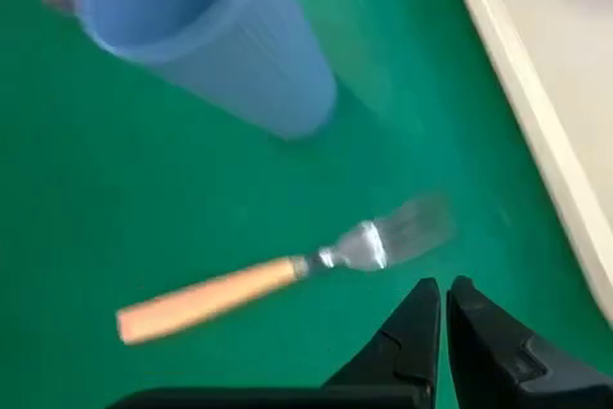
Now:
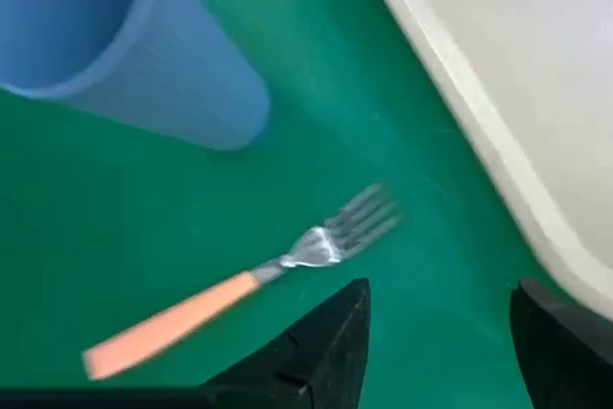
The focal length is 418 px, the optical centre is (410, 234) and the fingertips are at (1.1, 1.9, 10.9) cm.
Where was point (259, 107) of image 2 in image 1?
[325, 102]
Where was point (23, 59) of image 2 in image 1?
[118, 22]
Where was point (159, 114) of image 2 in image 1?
[233, 93]
